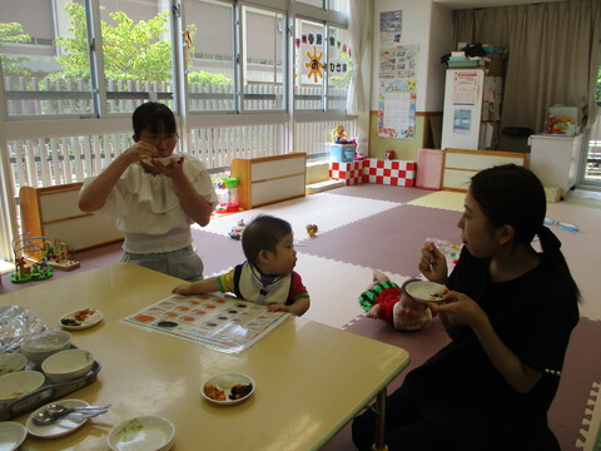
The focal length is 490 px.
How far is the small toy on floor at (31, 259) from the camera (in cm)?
311.1
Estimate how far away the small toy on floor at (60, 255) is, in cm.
331.1
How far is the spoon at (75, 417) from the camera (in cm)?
84.1
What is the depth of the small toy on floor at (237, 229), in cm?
395.7
